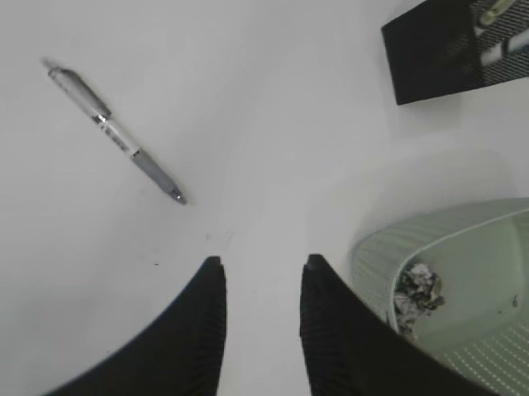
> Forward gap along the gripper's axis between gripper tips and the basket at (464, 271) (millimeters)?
217
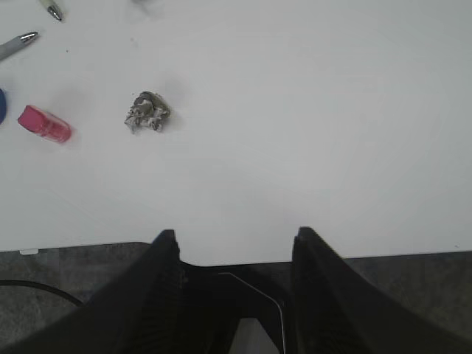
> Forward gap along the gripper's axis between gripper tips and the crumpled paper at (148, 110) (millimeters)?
203
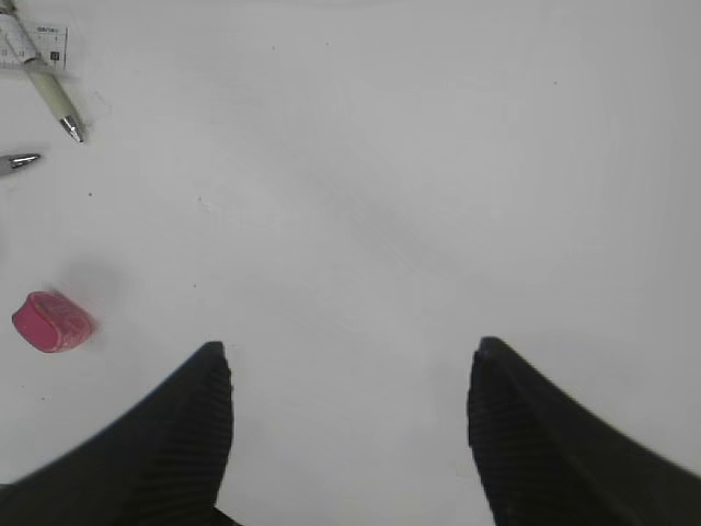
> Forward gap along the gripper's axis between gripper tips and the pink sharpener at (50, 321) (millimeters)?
168
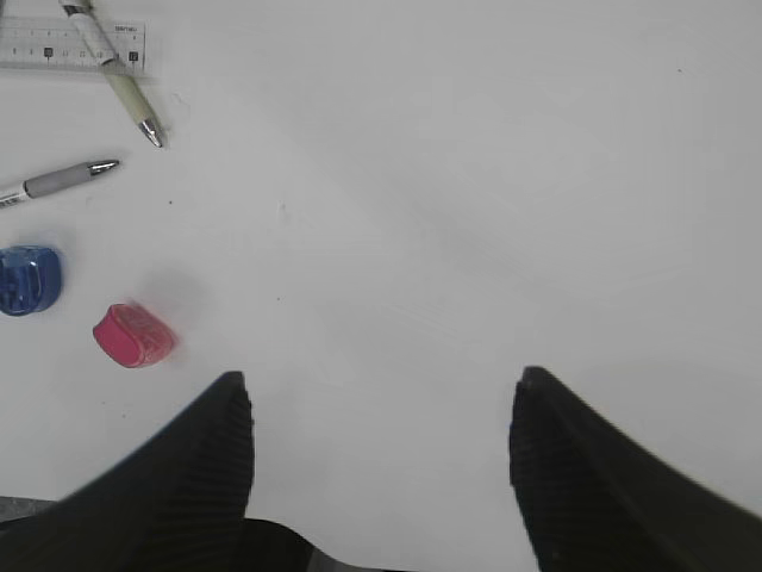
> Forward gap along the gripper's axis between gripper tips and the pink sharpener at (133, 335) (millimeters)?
182
